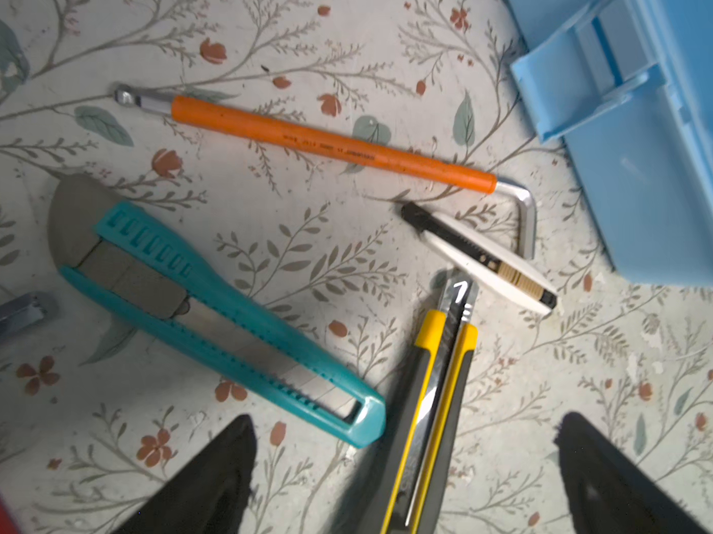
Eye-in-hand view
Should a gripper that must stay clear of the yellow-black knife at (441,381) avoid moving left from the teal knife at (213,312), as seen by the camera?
No
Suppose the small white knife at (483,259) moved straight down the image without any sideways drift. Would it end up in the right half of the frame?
Yes
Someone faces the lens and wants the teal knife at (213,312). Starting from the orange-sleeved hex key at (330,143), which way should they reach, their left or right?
Right
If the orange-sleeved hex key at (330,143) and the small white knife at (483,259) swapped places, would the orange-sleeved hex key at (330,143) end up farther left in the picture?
No
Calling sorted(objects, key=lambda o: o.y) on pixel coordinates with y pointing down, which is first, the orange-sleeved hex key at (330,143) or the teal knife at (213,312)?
The orange-sleeved hex key
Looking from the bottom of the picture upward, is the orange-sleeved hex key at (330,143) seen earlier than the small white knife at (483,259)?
No
